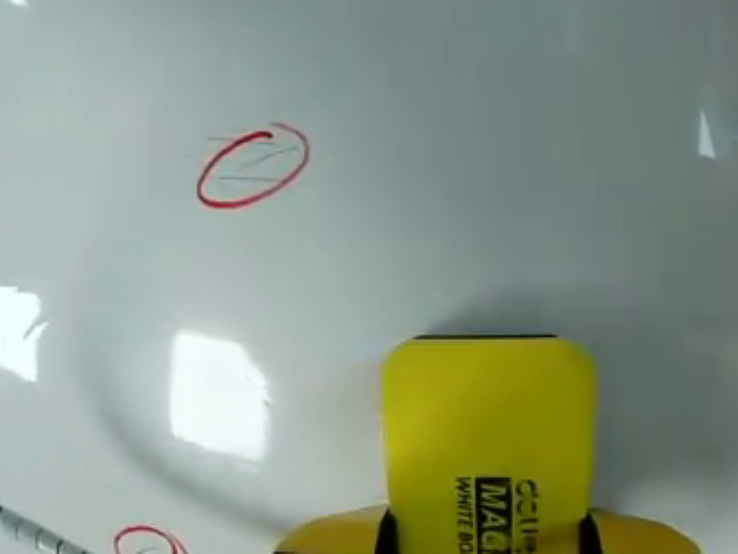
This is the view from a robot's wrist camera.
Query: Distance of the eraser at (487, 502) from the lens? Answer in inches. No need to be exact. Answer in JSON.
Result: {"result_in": 4}
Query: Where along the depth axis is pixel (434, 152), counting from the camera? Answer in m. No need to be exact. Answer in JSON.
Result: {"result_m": 0.14}
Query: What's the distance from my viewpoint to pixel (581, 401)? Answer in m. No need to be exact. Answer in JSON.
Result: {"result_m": 0.09}
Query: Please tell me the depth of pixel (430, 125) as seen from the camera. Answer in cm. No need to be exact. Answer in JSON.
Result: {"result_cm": 14}
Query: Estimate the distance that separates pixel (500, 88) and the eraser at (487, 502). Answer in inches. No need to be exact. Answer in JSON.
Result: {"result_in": 5}
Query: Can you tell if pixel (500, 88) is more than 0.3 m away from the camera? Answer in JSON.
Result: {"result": false}
